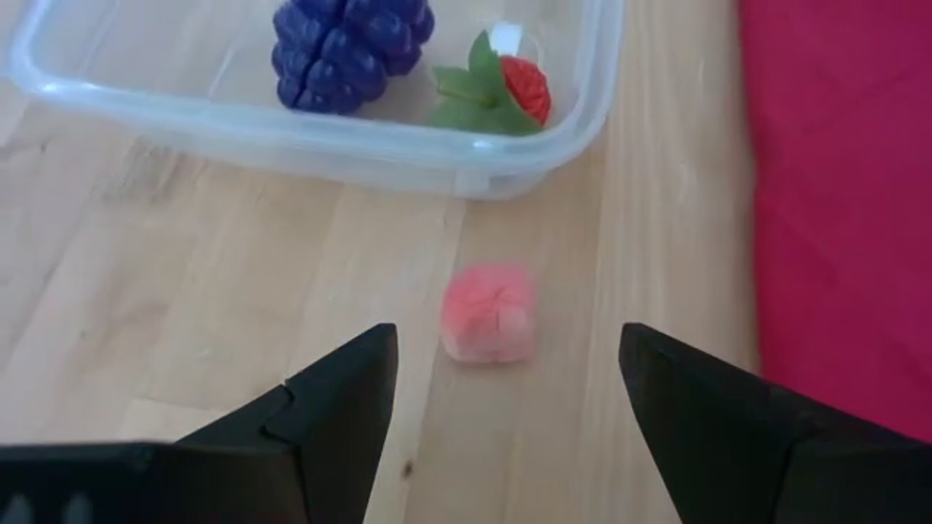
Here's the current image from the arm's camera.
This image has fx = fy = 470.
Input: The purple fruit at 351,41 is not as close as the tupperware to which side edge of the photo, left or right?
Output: left
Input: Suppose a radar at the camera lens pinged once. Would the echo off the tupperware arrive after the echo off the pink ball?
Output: yes
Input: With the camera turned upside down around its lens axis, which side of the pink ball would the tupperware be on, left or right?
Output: right
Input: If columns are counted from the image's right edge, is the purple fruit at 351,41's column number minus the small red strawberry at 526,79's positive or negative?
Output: positive
